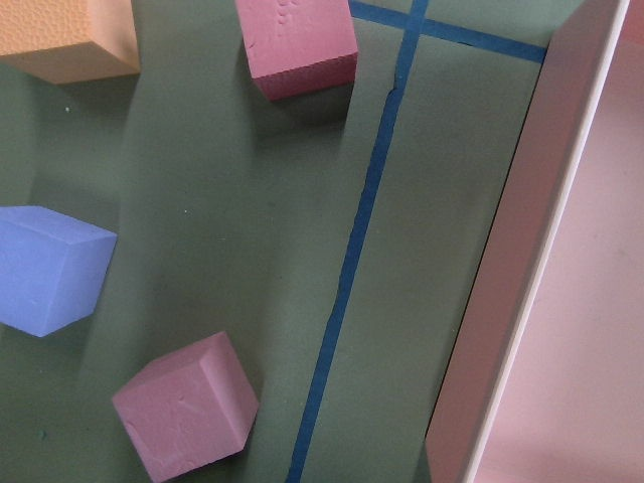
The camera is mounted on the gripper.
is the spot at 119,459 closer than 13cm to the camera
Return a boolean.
false
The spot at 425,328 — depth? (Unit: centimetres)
approx. 32.0cm
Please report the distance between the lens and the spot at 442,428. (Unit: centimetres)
approx. 29.3cm
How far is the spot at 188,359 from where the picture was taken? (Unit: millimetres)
approx. 285mm
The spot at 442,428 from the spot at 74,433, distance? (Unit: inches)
approx. 10.2in
